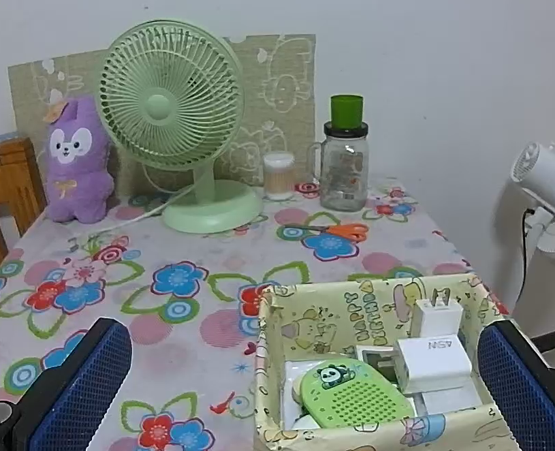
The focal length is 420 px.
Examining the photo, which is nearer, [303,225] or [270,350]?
[270,350]

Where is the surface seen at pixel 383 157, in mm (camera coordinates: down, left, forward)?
(-136, -210, 809)

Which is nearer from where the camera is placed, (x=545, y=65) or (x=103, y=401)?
(x=103, y=401)

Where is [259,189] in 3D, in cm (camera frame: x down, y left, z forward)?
(-6.6, 3.4, 77.3)

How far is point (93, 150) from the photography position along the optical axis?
66.2cm

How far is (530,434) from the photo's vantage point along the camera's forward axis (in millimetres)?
73

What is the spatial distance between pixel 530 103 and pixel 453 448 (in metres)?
0.819

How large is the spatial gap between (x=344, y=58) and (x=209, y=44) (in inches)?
12.51

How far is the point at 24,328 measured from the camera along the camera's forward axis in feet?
1.460

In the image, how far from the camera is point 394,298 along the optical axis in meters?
0.356

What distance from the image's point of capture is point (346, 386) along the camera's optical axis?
31.1cm

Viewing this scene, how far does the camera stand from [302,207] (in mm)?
710

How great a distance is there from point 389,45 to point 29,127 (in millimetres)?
710

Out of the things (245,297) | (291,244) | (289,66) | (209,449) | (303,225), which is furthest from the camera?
(289,66)

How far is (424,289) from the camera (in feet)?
1.160

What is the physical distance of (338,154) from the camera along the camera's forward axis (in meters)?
0.651

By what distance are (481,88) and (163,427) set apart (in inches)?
32.04

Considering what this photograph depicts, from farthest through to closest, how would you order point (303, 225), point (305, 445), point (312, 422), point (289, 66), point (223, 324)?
1. point (289, 66)
2. point (303, 225)
3. point (223, 324)
4. point (312, 422)
5. point (305, 445)

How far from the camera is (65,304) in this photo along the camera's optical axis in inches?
19.20

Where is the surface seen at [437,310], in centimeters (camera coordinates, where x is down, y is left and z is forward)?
(7.5, -13.6, 33.7)

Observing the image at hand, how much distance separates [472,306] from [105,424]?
0.349 meters

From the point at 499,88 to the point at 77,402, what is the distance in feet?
2.982

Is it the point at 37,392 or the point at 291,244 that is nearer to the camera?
the point at 37,392
